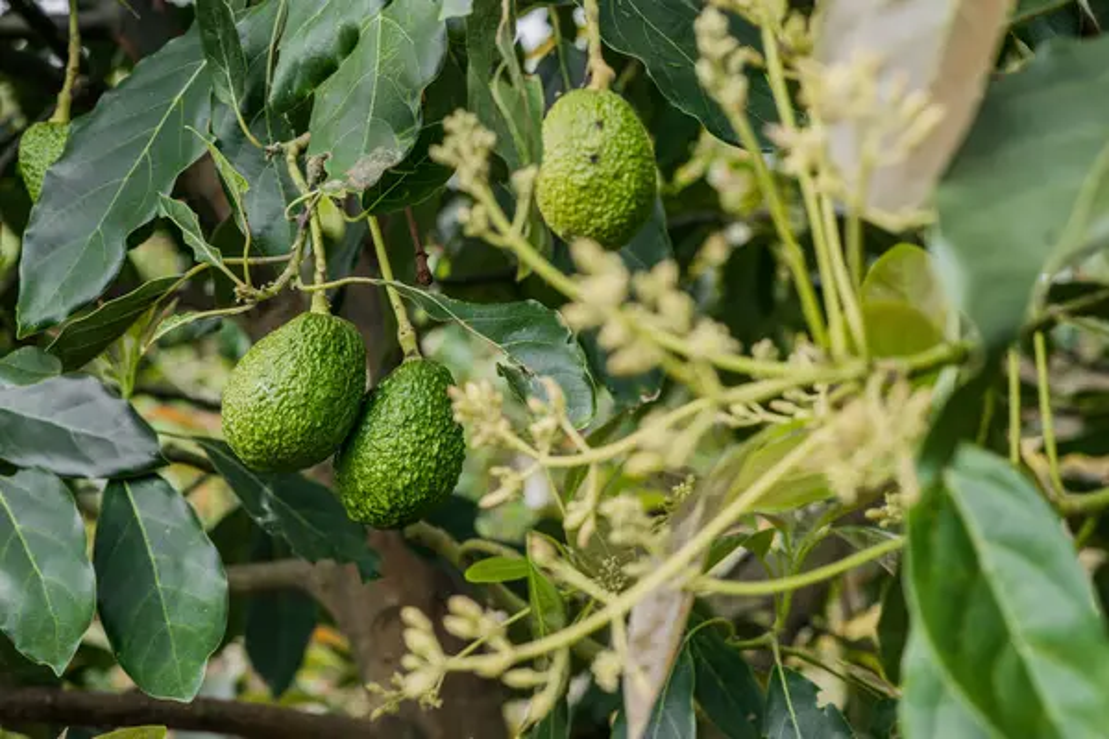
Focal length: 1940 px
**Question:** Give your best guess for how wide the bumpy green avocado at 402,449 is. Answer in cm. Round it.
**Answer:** 6cm

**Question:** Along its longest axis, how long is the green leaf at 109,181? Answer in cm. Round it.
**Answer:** 20cm

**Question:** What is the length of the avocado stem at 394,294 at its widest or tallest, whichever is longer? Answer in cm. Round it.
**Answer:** 8cm

